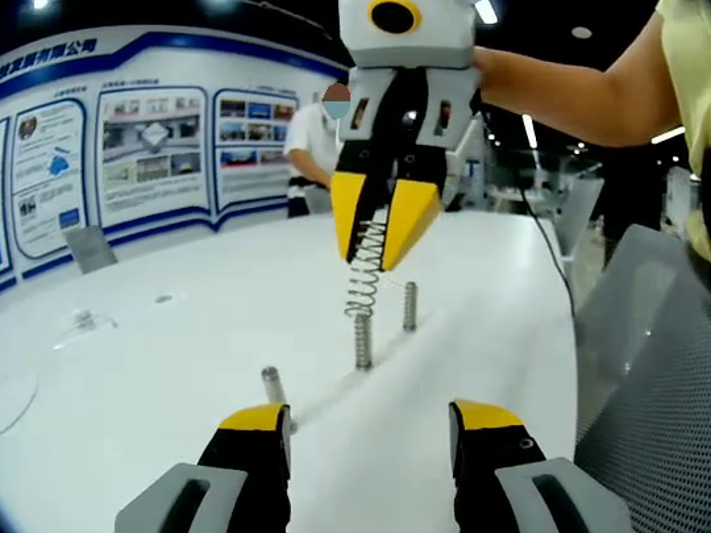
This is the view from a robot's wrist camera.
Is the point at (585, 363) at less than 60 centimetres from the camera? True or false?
True.
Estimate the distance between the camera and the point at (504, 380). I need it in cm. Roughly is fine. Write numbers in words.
Twenty-two centimetres.
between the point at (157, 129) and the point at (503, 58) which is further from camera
The point at (157, 129).
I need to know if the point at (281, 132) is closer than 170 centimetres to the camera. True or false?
False.
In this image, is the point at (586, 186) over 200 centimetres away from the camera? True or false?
False.
